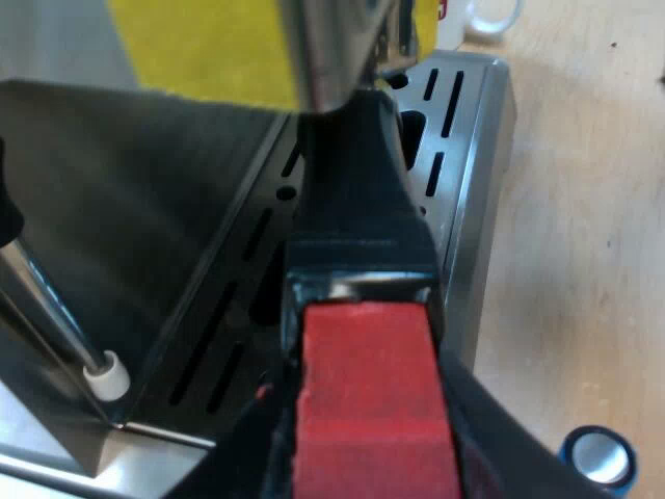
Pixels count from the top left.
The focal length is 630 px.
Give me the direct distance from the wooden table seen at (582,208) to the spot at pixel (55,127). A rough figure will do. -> Approx. 310 mm.
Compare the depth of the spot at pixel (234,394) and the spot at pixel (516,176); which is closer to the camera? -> The spot at pixel (234,394).
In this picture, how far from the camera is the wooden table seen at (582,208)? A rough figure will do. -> Approx. 392 mm.
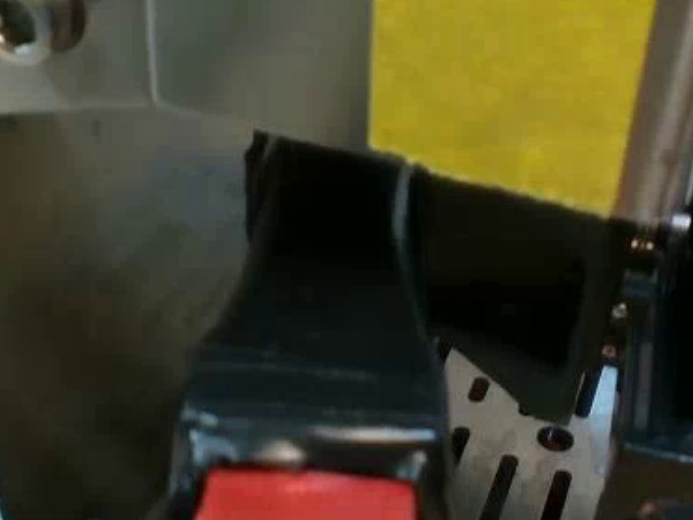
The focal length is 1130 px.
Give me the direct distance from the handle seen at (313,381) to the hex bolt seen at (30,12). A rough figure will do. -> Approx. 47 mm.
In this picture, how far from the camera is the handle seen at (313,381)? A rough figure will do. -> Approx. 113 mm.
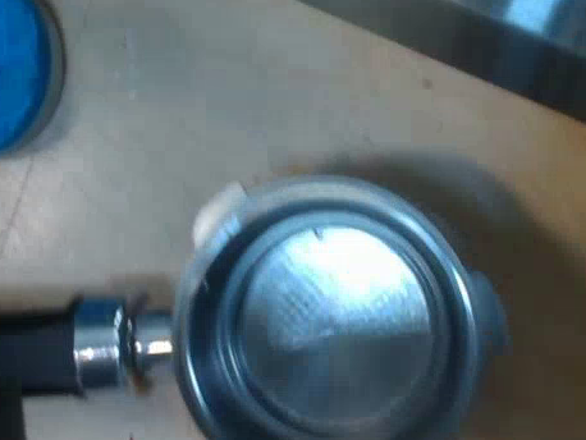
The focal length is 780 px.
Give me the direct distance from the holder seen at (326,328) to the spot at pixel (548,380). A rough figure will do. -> Approx. 53 mm.
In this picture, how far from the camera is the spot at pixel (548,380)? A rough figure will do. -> Approx. 173 mm.
